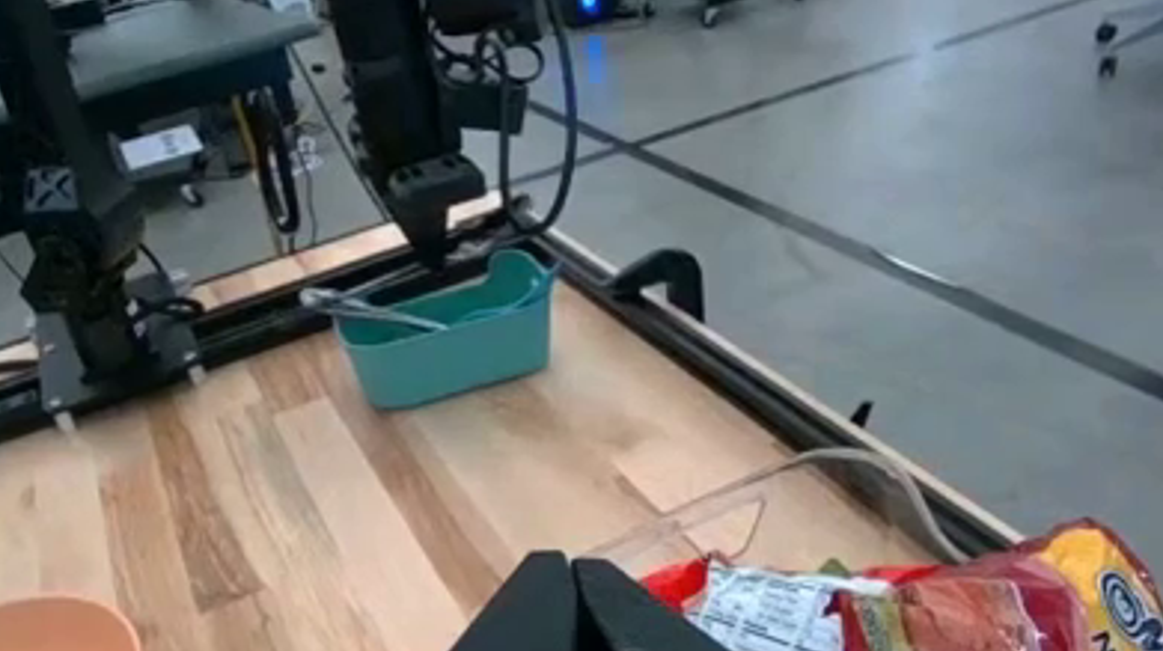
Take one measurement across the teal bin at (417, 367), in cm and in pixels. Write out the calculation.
Actual size ~ 14.2 cm
Edge pixels: (358, 377), (548, 298)
Apparent size = sqrt((548 - 358)**2 + (377 - 298)**2) = 206 px
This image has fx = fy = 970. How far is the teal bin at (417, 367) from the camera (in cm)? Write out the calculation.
Distance = focal length * actual size / apparent size = 970 * 14.2 / 206 = 66.9 cm
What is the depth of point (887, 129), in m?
3.274
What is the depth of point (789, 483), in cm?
56.4
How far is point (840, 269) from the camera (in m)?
2.553
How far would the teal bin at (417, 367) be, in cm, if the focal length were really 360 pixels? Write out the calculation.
Distance = focal length * actual size / apparent size = 360 * 14.2 / 206 = 24.8 cm
